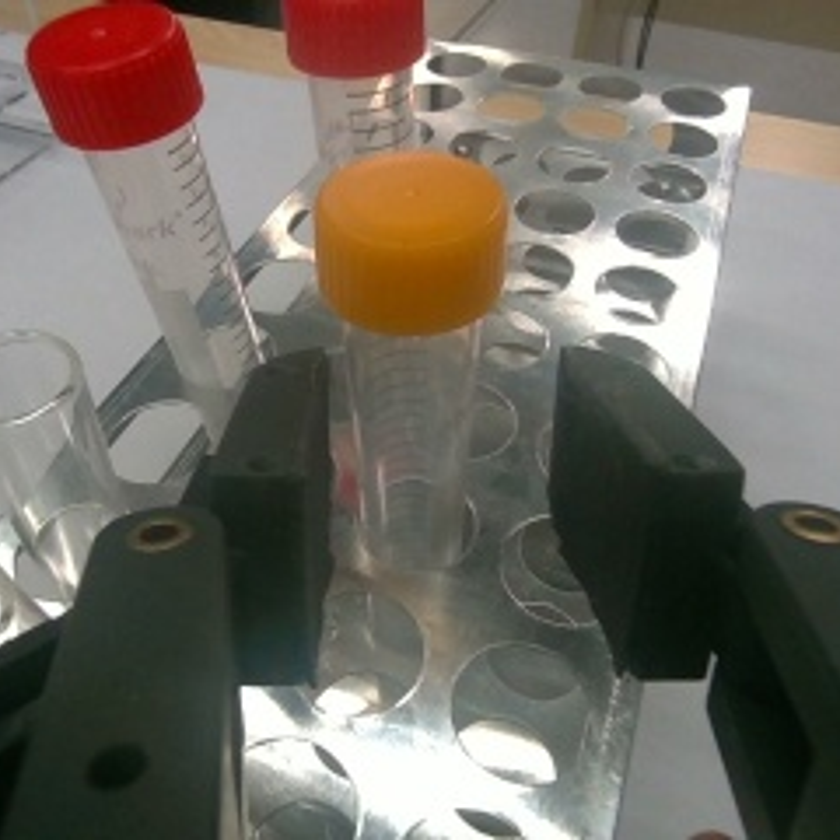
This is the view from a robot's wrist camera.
For the orange cap at 411,204, the width is 0.017 meters.
The range from the camera to the red cap at 113,68 is 0.094 meters.
The z-distance from the camera to the orange cap at 411,204 is 0.069 meters.
